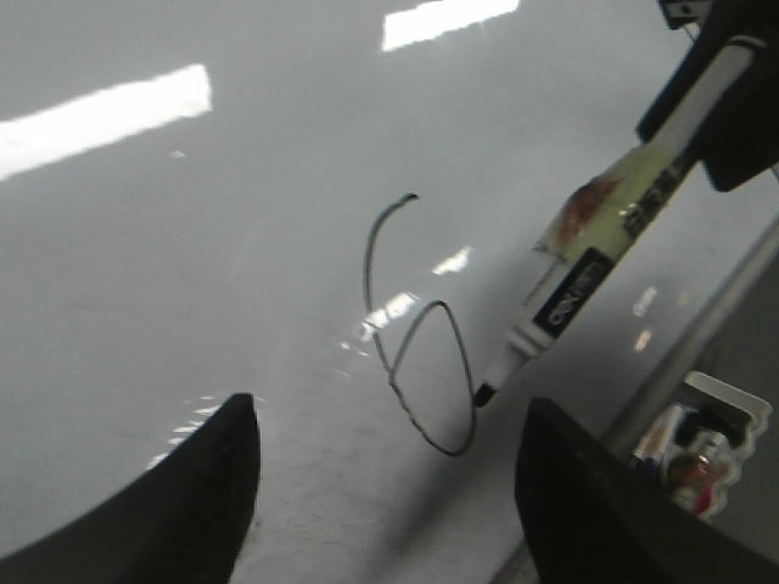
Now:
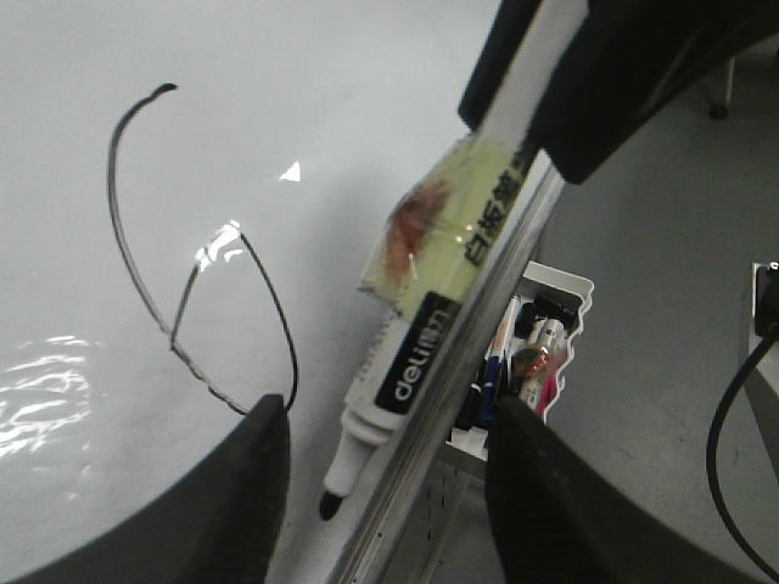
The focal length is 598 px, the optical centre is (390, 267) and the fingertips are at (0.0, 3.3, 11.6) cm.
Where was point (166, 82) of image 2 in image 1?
[410, 192]
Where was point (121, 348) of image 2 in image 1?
[359, 377]
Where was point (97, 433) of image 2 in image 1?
[337, 433]
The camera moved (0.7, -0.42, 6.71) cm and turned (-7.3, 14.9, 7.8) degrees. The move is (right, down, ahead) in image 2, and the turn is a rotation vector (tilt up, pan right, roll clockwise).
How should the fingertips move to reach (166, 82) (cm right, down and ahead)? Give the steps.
In image 1: (410, 192)
Lens distortion: small
With the camera's turn undone = (410, 192) rotated by (7.3, -14.9, -7.8) degrees = (234, 118)
Disparity in x = 234 - 166 = 68 px
Pixels from centre = 234 - 390 = -156 px
Depth = (focal length * move right - pixels from centre * move ahead) / disparity = (598 * 0.7 - (-156) * 6.71) / 68 = (418.6 - (-1046.76)) / 68 = 1465.36 / 68 = 21.5 cm
Right of the camera = (x - centre x) * depth / focal length = (166 - 390) * 21.5 / 598 = -8.1 cm
Down from the camera = (y - centre y) * depth / focal length = (82 - 267) * 21.5 / 598 = -6.7 cm
From the fingertips = (right, down, depth) - fingertips = (-8.1, -6.7, 21.5) - (0.0, 3.3, 11.6) = (-8.1, -10.0, 9.9) cm
Is that point where the fingertips would close? no
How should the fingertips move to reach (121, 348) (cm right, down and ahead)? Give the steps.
In image 1: (359, 377)
Lens distortion: small
With the camera's turn undone = (359, 377) rotated by (7.3, -14.9, -7.8) degrees = (210, 317)
Disparity in x = 210 - 121 = 89 px
Pixels from centre = 210 - 390 = -180 px
Depth = (focal length * move right - pixels from centre * move ahead) / disparity = (598 * 0.7 - (-180) * 6.71) / 89 = (418.6 - (-1207.8)) / 89 = 1626.4 / 89 = 18.3 cm
Right of the camera = (x - centre x) * depth / focal length = (121 - 390) * 18.3 / 598 = -8.2 cm
Down from the camera = (y - centre y) * depth / focal length = (348 - 267) * 18.3 / 598 = 2.5 cm
From the fingertips = (right, down, depth) - fingertips = (-8.2, 2.5, 18.3) - (0.0, 3.3, 11.6) = (-8.2, -0.8, 6.7) cm
Is that point where the fingertips would close? no
